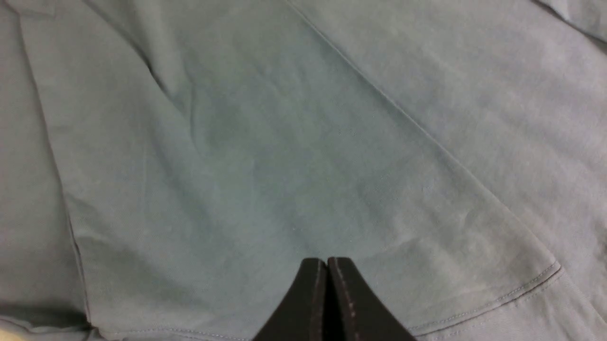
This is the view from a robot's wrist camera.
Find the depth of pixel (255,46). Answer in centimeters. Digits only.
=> 28.0
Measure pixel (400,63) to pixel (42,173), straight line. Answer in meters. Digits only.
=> 0.227
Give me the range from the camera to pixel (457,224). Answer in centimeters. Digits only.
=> 24.2
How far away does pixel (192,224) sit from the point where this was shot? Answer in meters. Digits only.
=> 0.242
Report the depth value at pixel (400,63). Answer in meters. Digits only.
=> 0.275
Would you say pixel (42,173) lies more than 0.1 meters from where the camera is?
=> Yes.
